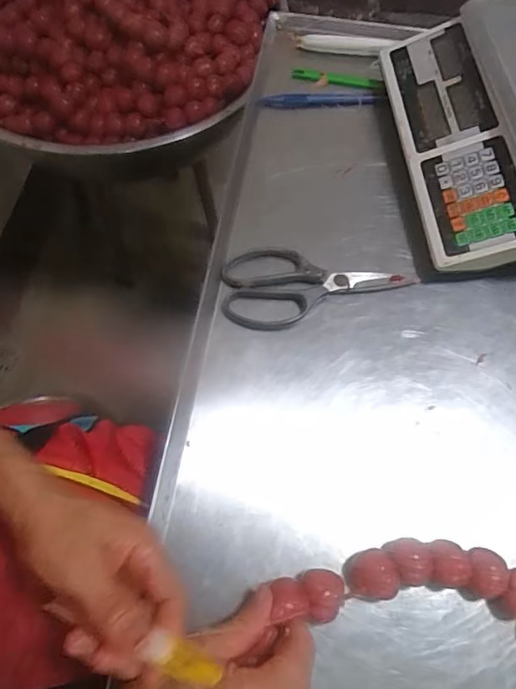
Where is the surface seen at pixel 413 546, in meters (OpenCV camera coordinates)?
(0.132, 0.170, 0.470)

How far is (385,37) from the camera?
67.1 cm

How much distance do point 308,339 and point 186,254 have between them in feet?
3.00

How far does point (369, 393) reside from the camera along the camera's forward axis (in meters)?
0.53

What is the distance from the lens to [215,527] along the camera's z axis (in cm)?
48.2

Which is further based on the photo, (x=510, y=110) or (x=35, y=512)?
(x=510, y=110)

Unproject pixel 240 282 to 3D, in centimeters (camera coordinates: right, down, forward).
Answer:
(-1.9, -6.9, 56.6)

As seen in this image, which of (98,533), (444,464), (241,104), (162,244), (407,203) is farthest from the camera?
(162,244)

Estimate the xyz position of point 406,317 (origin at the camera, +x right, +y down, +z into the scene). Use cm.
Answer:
(15.4, -3.0, 54.9)

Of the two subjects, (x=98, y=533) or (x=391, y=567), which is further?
(x=391, y=567)

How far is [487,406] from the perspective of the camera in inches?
20.47

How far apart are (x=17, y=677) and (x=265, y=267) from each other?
0.41 metres

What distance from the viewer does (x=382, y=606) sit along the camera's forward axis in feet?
1.48

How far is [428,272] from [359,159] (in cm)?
16.3

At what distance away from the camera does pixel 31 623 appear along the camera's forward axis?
1.397 feet

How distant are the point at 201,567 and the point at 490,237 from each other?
41.4 centimetres

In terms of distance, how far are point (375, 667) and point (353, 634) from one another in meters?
0.03

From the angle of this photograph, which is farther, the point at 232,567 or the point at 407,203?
the point at 407,203

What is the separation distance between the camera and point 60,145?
2.537 ft

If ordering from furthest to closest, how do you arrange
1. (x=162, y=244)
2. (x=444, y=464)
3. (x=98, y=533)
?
(x=162, y=244)
(x=444, y=464)
(x=98, y=533)

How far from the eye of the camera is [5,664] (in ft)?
1.33

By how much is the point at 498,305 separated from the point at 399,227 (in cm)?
13.3

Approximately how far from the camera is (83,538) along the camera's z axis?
0.34 meters
